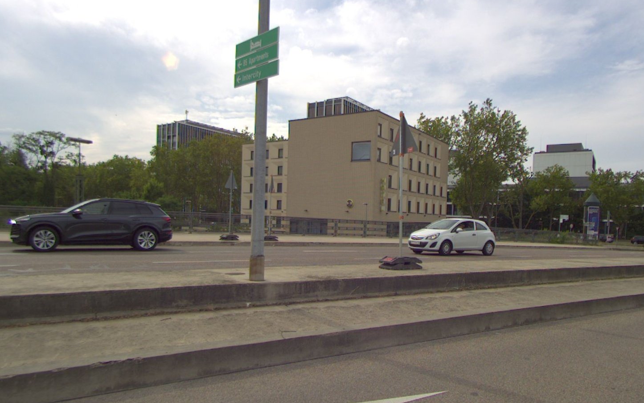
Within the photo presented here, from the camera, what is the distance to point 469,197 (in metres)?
79.4

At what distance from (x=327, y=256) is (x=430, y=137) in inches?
2230

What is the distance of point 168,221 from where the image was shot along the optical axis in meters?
14.9

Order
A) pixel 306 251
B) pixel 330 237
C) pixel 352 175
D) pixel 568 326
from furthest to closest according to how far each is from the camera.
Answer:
pixel 352 175 > pixel 330 237 > pixel 306 251 > pixel 568 326

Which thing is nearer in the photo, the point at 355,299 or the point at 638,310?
the point at 355,299

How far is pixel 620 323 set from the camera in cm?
681

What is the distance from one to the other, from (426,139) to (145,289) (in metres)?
63.3

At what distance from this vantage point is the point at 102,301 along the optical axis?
5.03 m

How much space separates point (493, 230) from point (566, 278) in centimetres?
914

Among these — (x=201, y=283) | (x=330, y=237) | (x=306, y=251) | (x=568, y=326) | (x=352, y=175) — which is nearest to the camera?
(x=201, y=283)

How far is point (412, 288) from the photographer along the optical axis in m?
7.51

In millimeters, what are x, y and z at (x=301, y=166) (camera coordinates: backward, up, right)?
(-56592, 4287, -2708)

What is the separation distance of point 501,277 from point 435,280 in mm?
1861

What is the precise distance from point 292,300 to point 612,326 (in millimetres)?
4810

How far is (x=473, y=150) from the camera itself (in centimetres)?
7030

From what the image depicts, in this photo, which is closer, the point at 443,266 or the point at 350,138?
the point at 443,266

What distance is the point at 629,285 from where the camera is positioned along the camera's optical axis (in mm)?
9288

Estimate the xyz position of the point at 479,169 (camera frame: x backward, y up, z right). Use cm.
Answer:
(-7151, 496, 2546)

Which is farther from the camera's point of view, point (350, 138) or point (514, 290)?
point (350, 138)

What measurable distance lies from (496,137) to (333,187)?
32.2 metres

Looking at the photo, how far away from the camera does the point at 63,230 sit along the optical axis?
527 inches

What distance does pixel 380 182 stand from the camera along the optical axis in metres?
52.3

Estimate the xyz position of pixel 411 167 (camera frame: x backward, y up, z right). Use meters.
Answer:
(-60.55, 4.41, 12.23)
